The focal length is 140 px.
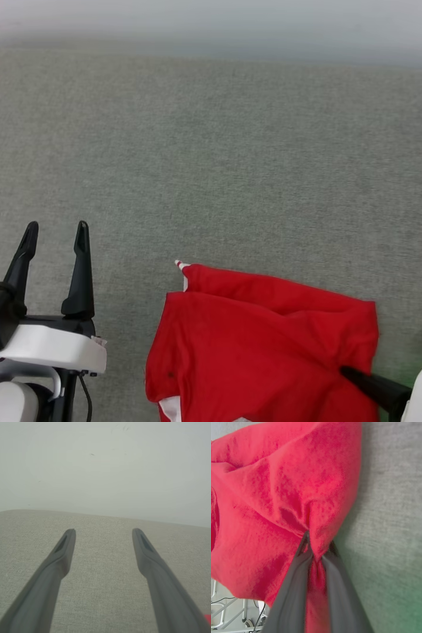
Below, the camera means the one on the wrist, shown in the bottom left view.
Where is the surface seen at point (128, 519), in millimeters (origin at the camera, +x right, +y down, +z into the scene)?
(70, -25, 452)

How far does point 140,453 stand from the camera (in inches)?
19.80

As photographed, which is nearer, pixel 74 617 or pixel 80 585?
pixel 74 617

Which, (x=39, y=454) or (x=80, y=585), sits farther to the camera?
(x=39, y=454)

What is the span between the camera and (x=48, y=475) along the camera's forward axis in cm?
56.5

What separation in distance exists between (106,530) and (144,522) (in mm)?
135

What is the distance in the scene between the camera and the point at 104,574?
0.25m

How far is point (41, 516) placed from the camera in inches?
16.89

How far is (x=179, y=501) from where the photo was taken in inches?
23.03

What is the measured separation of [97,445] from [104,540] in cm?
36.4

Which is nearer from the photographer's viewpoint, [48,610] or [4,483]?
[48,610]

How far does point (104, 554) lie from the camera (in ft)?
0.96

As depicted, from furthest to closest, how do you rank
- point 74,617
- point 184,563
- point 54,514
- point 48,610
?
point 54,514 → point 184,563 → point 74,617 → point 48,610

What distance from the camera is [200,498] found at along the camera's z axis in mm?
570

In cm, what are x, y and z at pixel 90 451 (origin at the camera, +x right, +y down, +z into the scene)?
(-5.6, -27.8, 51.1)

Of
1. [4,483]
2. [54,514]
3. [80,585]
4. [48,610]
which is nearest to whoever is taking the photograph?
[48,610]

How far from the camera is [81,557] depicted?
0.28 m

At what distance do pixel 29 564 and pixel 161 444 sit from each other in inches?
21.11

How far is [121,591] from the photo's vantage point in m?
0.23

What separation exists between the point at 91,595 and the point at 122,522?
255 mm

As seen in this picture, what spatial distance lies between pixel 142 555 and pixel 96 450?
1.710 ft

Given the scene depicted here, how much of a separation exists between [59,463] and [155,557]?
56.8 cm

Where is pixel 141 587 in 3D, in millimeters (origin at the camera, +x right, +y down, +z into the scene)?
(58, 97, 235)
